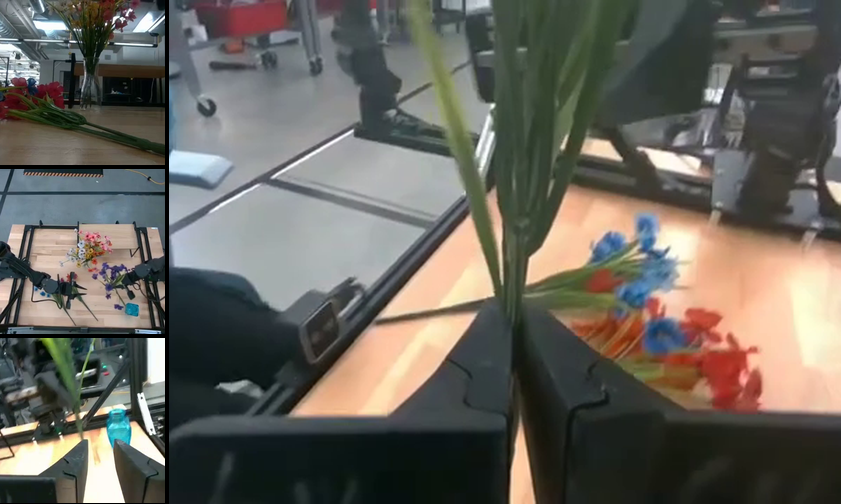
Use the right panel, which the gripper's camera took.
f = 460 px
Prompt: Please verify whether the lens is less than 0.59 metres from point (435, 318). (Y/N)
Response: Y

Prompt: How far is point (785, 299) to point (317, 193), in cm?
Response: roughly 209.7 centimetres

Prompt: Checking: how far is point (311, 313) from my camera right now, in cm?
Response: Close to 35.4 centimetres.

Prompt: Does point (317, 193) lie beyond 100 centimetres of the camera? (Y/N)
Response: Y

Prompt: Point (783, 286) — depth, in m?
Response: The depth is 0.515 metres.

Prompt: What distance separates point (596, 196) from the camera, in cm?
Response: 65.0 centimetres from the camera.

